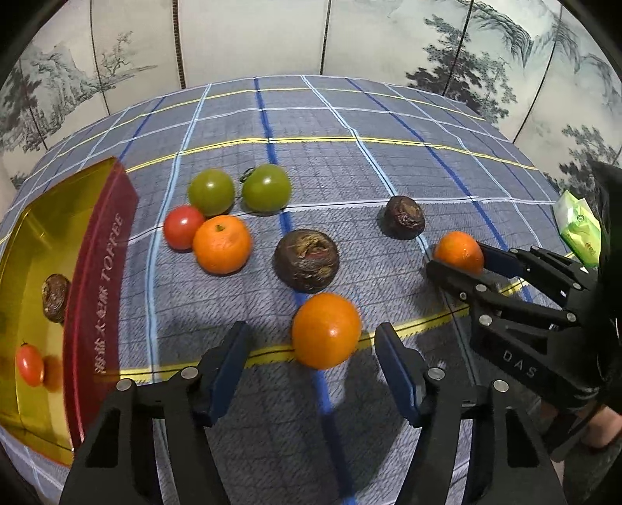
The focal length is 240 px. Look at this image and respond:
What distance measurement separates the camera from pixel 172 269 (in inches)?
5.71

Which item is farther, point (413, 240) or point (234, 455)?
point (413, 240)

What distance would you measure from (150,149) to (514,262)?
1.297ft

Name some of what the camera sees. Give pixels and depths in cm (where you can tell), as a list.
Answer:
- dark fruit (55, 286)
- small tomato (28, 364)
- blue checked cloth (311, 128): 26.1 cm
- gold toffee tin (104, 272)
- green packet (579, 229)
- red tomato (182, 227): 13.8 cm

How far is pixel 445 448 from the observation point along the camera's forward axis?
3.9 cm

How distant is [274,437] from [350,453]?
0.042 m

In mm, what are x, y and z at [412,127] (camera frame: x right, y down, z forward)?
(157, -210, 303)

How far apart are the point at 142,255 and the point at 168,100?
16.13 inches

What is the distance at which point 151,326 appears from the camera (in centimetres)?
12.3

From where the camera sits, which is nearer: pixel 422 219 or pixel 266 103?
pixel 422 219

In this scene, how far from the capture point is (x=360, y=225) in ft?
0.591

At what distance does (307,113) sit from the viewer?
0.945ft

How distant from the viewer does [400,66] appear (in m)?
0.611

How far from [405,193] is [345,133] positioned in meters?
0.118

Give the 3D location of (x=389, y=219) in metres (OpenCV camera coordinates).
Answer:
(0.058, -0.032, 0.168)

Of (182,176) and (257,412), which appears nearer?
(257,412)

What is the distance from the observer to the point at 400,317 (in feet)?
0.466

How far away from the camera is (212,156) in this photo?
21.8cm
